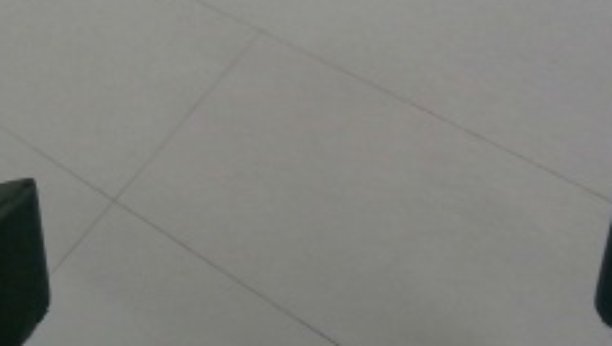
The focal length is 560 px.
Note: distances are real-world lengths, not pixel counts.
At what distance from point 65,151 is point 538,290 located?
17.0 centimetres

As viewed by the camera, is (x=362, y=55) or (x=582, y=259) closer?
(x=582, y=259)

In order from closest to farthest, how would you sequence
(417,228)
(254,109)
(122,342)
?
1. (122,342)
2. (417,228)
3. (254,109)

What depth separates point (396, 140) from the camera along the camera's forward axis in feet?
0.688

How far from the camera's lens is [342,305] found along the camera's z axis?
180mm

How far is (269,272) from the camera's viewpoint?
18.4cm

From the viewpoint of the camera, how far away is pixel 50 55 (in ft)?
0.731

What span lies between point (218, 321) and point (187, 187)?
0.049 metres

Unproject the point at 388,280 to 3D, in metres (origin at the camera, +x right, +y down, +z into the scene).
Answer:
(0.026, 0.035, 0.185)

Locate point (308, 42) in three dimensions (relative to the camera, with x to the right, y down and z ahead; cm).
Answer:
(0.1, -5.3, 23.0)

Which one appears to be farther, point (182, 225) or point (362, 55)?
point (362, 55)

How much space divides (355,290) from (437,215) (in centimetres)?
4.0

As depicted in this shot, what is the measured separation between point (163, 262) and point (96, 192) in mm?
37

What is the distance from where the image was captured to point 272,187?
199 mm

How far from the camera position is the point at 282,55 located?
227mm

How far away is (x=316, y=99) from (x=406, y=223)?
0.194ft

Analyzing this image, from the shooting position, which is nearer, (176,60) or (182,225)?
(182,225)

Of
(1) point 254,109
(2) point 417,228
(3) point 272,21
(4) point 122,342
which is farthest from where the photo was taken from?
(3) point 272,21

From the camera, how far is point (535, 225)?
0.643 ft

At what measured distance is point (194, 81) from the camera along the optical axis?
0.219 metres

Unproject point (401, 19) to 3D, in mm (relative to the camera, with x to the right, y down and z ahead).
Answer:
(40, -65, 238)

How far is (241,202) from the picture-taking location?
196mm
